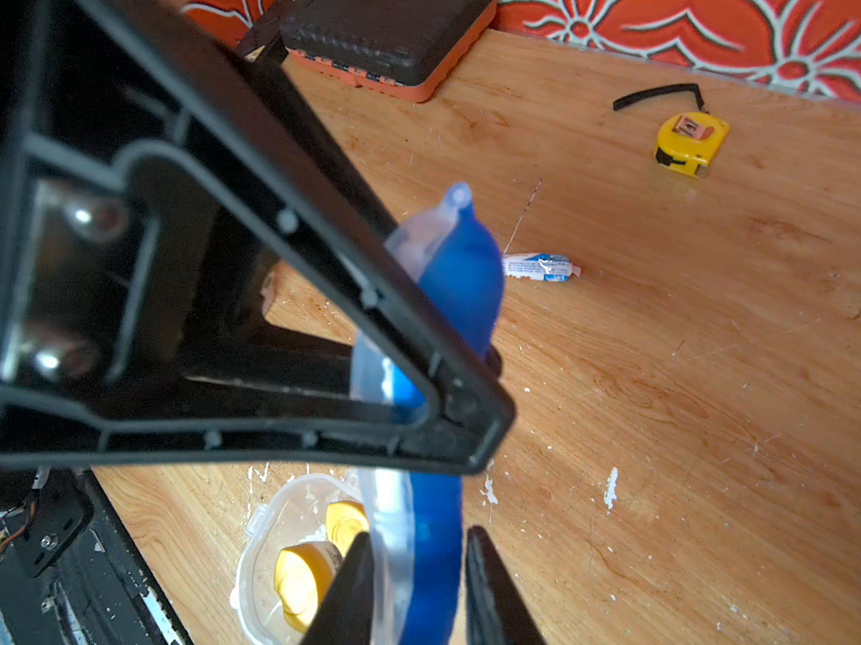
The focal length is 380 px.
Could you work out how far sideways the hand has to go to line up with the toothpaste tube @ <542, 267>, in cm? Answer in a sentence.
The sideways correction needed to align the end effector with the toothpaste tube @ <542, 267> is 10.9 centimetres to the right.

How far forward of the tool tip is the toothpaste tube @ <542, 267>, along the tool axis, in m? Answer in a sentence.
Projected onto the approach axis, the distance from the fingertips to the toothpaste tube @ <542, 267> comes to 0.283 metres.

